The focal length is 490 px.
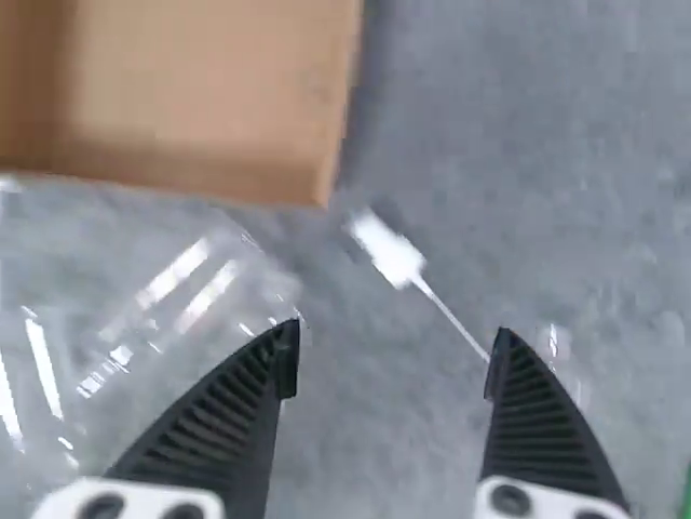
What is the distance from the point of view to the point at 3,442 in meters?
0.27

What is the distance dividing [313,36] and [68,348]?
0.704 feet

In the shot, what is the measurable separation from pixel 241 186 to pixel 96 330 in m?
0.11

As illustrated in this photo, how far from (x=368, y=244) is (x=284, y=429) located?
0.384 ft

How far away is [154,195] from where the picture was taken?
0.26 m

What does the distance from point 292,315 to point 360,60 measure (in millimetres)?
144

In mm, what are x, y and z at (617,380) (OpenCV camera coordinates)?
(159, 73, 298)

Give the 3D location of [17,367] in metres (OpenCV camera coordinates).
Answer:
(-0.182, 0.058, 0.263)

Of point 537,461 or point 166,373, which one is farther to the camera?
point 166,373

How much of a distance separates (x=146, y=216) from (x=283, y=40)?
120mm

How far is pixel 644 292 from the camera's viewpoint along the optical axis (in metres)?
0.29

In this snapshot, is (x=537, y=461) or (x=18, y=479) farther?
(x=18, y=479)

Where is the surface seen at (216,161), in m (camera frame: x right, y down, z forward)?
(-0.075, -0.053, 0.264)

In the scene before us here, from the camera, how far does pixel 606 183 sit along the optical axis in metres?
0.28

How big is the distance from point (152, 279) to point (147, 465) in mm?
200

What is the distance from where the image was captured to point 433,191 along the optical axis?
273mm

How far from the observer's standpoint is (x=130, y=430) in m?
0.27

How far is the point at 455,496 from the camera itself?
0.977ft

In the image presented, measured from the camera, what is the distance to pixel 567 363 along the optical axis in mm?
293

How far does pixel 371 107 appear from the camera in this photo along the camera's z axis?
266 mm

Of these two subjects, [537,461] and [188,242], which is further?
[188,242]
